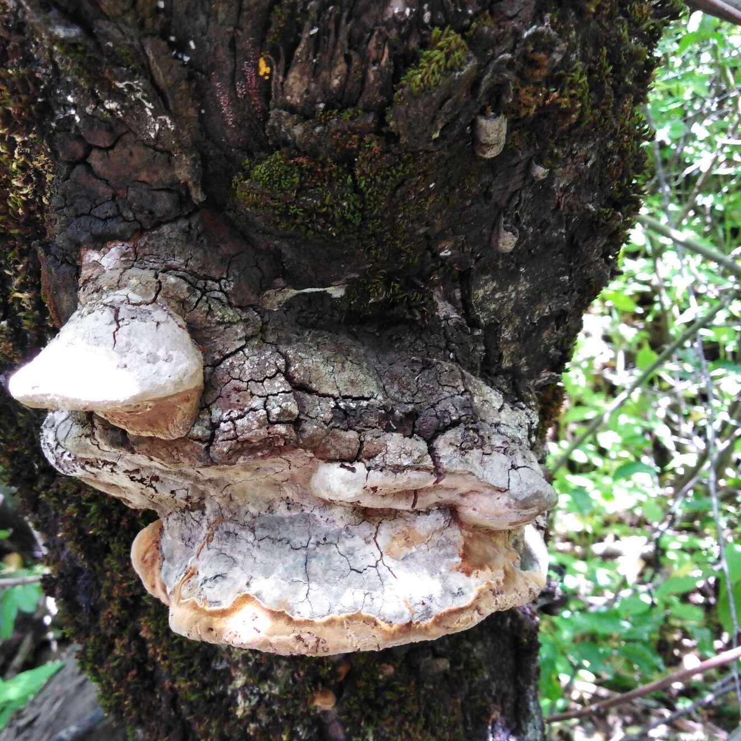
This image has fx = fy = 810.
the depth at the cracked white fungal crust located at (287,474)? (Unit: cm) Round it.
31 cm
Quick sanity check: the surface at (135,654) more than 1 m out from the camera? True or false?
False
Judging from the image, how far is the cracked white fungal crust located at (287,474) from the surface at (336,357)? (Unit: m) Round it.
0.05 m
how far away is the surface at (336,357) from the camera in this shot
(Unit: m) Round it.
0.31 m
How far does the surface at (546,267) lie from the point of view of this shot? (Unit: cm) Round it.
33 cm
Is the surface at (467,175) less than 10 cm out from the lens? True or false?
False
